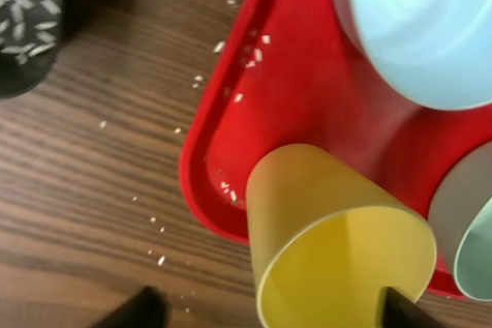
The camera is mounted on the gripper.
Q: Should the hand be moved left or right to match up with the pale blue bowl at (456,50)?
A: right
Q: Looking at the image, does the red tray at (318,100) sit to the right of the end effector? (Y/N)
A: Y
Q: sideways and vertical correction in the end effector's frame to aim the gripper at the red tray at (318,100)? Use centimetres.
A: 2.6 centimetres right, 3.3 centimetres up
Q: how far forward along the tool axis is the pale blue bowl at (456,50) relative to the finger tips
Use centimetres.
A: 11.7 centimetres
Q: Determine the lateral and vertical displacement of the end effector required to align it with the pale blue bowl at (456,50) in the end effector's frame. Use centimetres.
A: 9.7 centimetres right, 5.9 centimetres up
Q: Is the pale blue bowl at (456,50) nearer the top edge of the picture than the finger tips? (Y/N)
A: Y
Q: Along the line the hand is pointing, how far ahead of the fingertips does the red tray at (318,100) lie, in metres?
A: 0.113 metres
